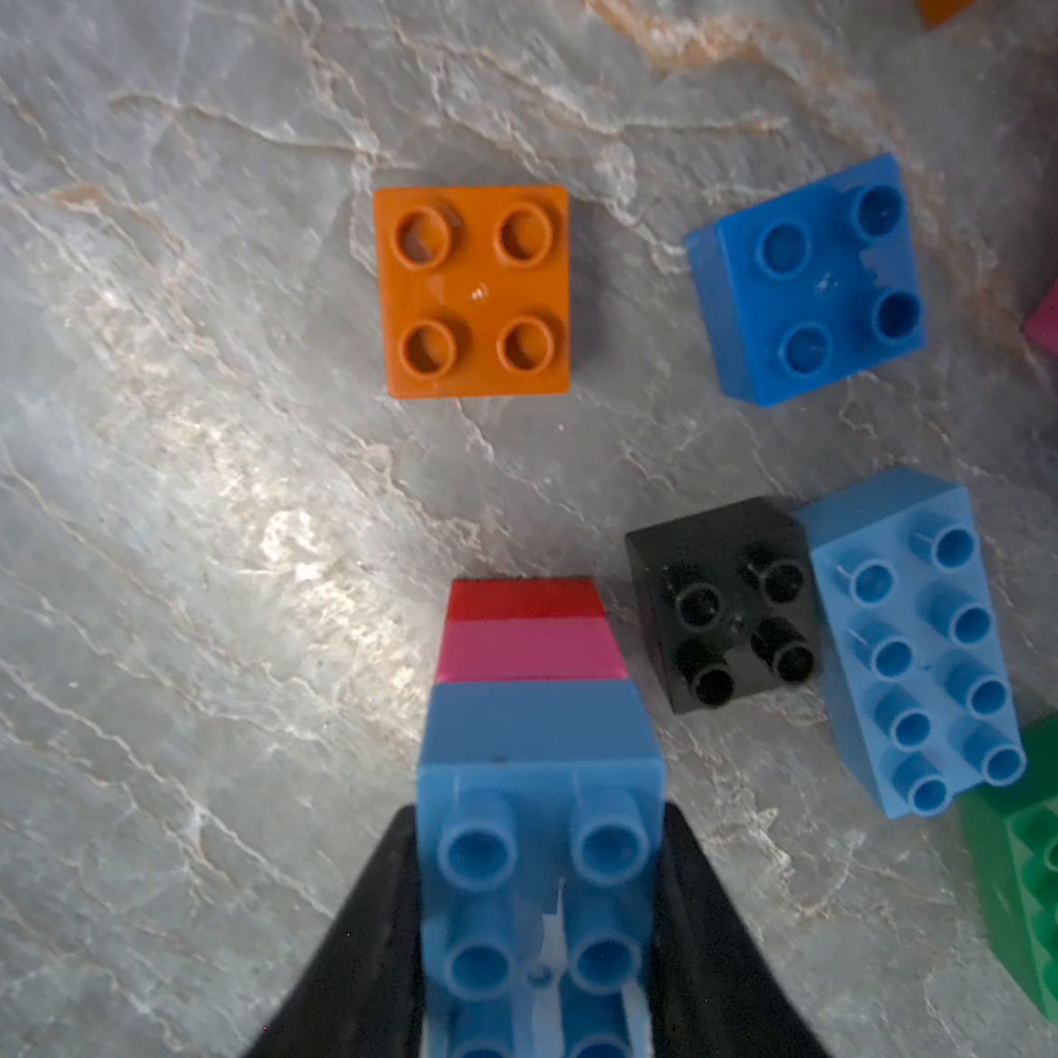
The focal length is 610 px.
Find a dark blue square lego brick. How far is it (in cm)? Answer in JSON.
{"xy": [807, 282], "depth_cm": 10.6}
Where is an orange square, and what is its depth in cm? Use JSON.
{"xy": [472, 248], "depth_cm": 10.0}
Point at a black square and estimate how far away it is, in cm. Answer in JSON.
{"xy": [721, 564], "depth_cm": 11.6}
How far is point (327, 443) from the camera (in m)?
0.126
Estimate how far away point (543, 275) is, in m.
0.102
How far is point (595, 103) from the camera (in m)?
0.114
